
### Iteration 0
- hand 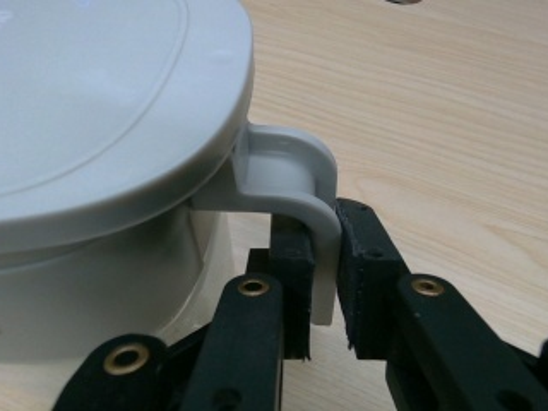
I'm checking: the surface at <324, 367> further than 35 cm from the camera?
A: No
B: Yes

A

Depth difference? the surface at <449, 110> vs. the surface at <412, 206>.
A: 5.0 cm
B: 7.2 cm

A

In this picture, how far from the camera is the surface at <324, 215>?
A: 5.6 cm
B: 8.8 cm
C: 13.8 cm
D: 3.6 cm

B


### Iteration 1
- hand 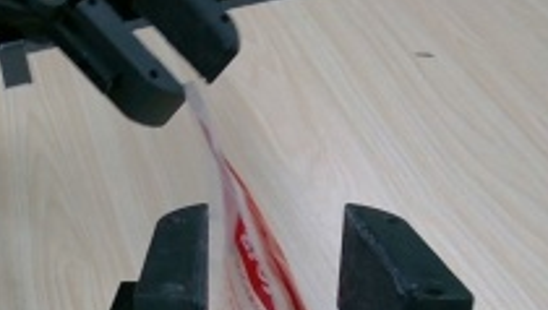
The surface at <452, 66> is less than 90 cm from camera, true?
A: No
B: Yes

B

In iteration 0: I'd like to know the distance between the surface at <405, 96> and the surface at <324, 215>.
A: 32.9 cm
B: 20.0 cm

B


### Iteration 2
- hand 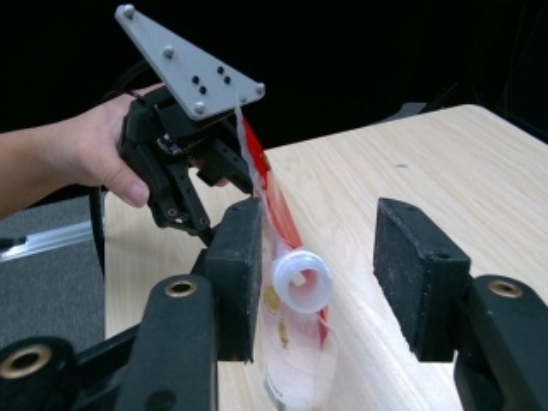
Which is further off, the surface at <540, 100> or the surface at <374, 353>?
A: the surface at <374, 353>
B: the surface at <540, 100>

B

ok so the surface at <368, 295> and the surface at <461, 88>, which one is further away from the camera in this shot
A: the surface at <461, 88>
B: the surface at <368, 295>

A

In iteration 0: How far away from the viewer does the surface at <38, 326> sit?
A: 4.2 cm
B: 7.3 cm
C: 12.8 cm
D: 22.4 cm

B

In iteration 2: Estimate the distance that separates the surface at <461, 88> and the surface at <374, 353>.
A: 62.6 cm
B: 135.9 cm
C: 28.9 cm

B

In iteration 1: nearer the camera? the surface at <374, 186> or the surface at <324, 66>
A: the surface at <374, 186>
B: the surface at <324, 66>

A

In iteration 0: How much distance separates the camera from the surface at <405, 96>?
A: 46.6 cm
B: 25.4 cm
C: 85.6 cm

B

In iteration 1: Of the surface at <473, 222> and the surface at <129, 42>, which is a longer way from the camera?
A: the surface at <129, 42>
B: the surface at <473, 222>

B

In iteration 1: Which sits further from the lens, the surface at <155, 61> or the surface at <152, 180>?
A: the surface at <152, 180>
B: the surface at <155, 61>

A

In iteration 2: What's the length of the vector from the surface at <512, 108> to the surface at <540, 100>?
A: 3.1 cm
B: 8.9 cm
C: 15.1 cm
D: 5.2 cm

B

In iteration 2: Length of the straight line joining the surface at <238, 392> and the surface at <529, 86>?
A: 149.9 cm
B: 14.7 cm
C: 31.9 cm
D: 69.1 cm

A

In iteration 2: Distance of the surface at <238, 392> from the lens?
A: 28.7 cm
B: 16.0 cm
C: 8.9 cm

A

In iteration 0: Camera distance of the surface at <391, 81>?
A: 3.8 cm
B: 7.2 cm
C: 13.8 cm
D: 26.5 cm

D

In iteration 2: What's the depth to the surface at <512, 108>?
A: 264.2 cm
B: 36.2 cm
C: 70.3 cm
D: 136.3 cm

D

